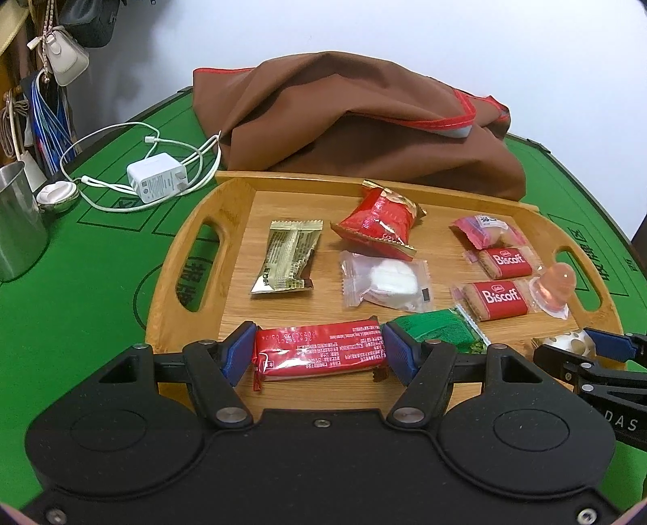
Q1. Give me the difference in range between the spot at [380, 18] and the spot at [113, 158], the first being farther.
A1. Looks like 16.9 cm.

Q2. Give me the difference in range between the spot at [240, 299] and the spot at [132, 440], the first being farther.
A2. Looks like 14.7 cm.

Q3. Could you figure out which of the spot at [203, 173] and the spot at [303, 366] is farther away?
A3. The spot at [203, 173], by depth.

